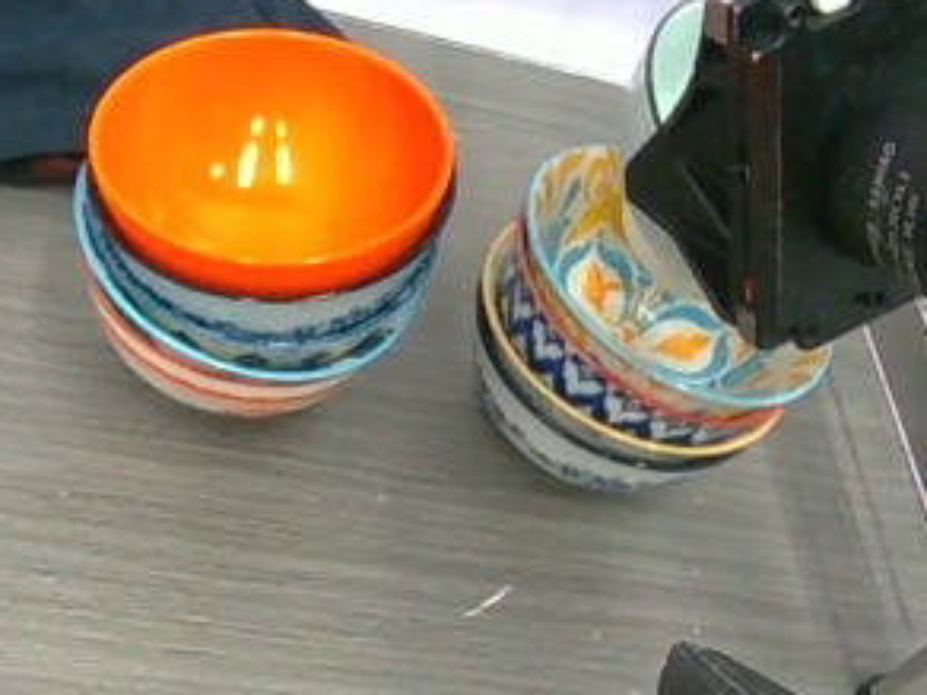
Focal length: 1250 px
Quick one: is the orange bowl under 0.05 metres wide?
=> No.
